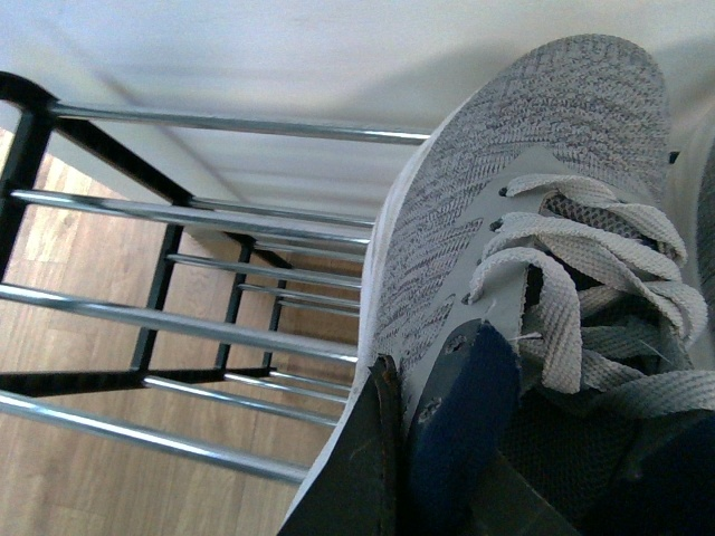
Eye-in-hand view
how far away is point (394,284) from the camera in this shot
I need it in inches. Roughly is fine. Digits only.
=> 5
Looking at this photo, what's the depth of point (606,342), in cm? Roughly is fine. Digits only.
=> 9
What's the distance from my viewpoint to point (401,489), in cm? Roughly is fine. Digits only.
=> 7
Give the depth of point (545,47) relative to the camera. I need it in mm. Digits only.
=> 154
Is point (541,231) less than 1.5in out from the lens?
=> no
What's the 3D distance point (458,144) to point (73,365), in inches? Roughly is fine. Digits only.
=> 35
